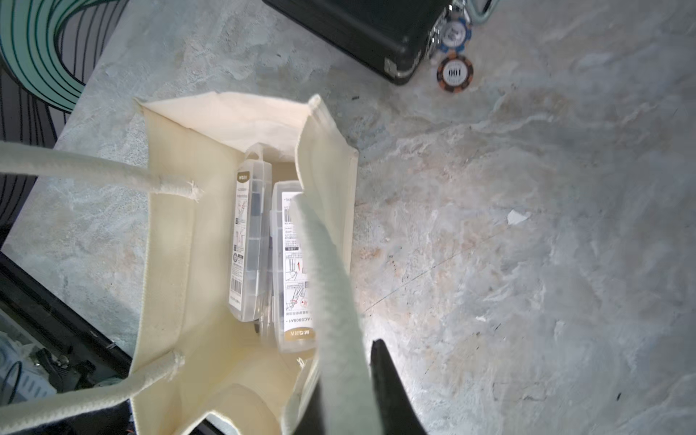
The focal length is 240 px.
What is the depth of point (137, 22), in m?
0.325
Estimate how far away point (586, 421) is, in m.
0.263
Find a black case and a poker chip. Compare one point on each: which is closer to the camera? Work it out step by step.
Black case: pixel (380, 30), depth ≈ 23.2 cm
Poker chip: pixel (455, 70), depth ≈ 28.7 cm
Comparison: 23.2 < 28.7
Closer: black case
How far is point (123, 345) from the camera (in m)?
0.320
